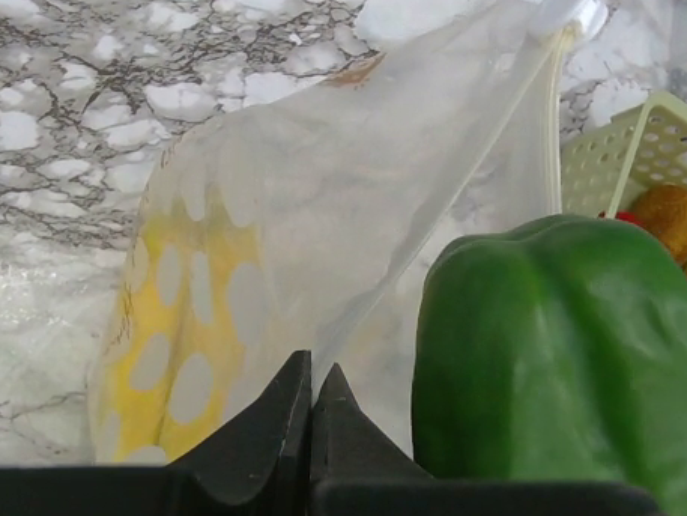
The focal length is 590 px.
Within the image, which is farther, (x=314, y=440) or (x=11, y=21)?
(x=11, y=21)

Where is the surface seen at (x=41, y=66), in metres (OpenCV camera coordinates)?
(-0.165, -0.104, 0.325)

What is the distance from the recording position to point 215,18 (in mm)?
360

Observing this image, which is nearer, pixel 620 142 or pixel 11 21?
pixel 11 21

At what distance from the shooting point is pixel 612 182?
363mm

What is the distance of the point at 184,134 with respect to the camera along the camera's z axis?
0.349 m

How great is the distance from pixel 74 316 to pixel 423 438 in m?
0.266

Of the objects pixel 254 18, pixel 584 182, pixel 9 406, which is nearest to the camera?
pixel 9 406

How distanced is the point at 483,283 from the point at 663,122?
1.128 feet

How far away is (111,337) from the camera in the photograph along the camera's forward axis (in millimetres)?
327

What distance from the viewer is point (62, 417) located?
1.046ft

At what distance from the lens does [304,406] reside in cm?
10.6

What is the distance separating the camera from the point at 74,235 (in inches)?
12.85

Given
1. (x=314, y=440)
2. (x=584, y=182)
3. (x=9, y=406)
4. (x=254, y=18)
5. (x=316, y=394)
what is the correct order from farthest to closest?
1. (x=584, y=182)
2. (x=254, y=18)
3. (x=9, y=406)
4. (x=316, y=394)
5. (x=314, y=440)

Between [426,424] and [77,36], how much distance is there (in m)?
0.314

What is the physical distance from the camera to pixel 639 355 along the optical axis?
0.330 ft

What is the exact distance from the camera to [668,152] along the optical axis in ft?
1.361

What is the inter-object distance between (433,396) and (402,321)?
0.280 m

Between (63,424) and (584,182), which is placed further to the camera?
(584,182)

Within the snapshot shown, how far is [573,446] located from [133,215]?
29.3 cm

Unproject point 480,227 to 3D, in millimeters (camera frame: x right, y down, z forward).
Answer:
(96, -21, 415)

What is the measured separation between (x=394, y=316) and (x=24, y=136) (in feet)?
0.797

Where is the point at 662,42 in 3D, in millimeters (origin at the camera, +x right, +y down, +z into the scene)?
(257, -173, 486)
